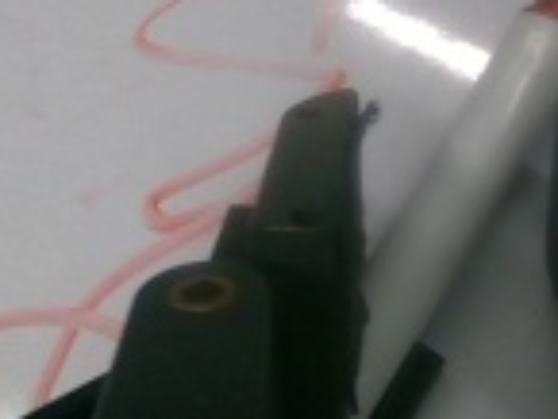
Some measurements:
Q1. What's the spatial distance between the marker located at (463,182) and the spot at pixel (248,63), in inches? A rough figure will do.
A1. Best guess: 2 inches.

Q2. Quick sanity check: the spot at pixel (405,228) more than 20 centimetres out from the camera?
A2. No.

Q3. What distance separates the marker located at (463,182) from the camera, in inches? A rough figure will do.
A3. The marker located at (463,182) sits about 4 inches away.

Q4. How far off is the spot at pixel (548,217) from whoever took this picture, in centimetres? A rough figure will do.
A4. Looks like 11 centimetres.

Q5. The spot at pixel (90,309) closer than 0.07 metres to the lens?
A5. No.

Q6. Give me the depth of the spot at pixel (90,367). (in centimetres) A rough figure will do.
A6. It's about 13 centimetres away.

